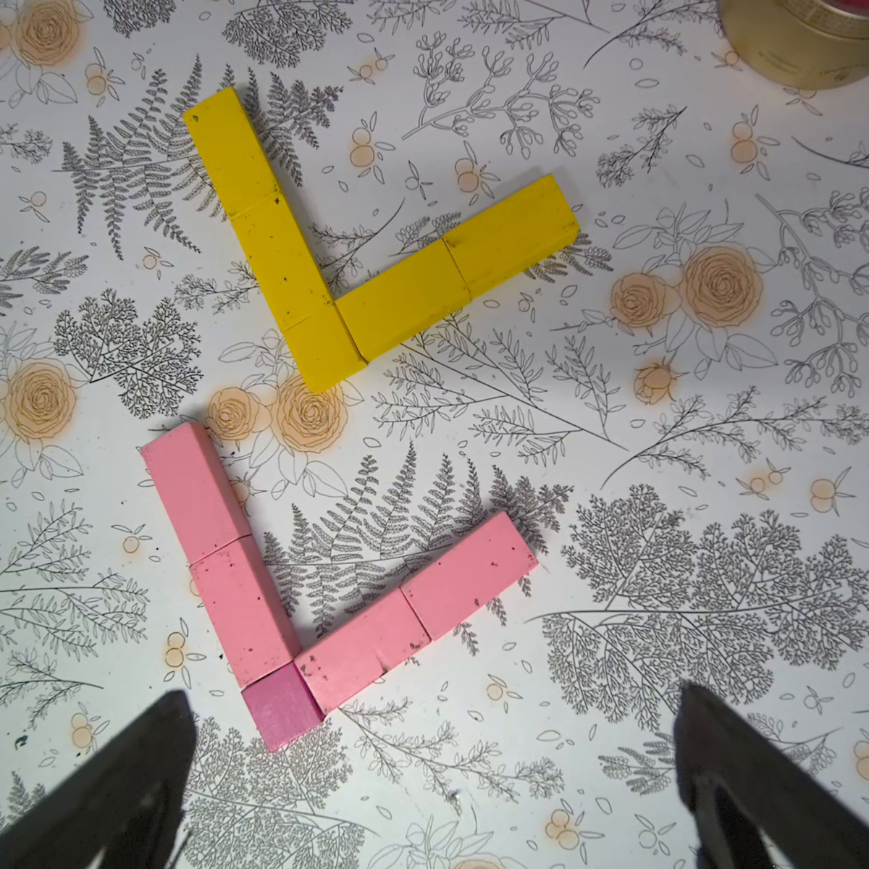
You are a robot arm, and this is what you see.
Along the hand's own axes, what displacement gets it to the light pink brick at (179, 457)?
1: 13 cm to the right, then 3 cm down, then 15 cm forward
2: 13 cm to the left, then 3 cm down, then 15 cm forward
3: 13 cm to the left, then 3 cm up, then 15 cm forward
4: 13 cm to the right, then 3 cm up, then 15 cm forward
2

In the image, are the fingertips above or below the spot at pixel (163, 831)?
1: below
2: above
2

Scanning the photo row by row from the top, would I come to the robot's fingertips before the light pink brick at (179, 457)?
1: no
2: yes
1

